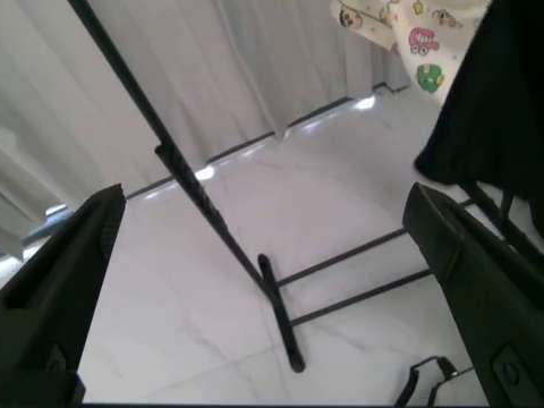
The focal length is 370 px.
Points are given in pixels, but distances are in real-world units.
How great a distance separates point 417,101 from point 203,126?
0.907 metres

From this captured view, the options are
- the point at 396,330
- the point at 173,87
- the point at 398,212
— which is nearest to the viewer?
the point at 396,330

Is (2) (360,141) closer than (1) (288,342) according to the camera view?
No

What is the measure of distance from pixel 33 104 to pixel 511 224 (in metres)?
1.638

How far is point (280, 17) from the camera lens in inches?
54.64

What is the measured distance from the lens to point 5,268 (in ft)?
5.345

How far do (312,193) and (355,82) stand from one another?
0.556 metres

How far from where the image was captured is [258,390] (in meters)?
1.052

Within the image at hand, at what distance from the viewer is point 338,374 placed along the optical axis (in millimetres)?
1027

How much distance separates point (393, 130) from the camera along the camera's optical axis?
153.4cm

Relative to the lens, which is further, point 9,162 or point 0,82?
point 9,162

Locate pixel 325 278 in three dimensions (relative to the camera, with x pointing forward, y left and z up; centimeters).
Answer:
(121.7, -17.3, -24.2)

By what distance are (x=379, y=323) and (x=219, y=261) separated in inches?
23.24

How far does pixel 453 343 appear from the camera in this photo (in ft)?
3.288

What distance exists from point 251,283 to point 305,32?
3.249ft

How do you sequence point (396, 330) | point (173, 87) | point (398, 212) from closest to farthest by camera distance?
1. point (396, 330)
2. point (398, 212)
3. point (173, 87)

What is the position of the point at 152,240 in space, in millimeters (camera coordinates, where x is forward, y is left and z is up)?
(1511, 502, -156)

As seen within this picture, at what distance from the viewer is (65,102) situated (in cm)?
131.7

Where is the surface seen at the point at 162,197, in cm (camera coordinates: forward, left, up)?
(165.3, 50.1, 2.8)

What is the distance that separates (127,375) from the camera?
1172 millimetres

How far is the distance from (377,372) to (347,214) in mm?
536

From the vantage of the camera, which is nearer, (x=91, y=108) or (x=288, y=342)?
(x=288, y=342)

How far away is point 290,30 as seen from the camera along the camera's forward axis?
4.716 feet
